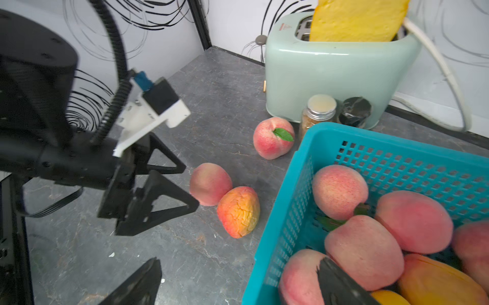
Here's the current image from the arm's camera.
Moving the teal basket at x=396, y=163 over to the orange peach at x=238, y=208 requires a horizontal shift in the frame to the left.
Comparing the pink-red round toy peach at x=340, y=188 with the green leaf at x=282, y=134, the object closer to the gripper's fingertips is the pink-red round toy peach.
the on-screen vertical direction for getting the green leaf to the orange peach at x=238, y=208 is down
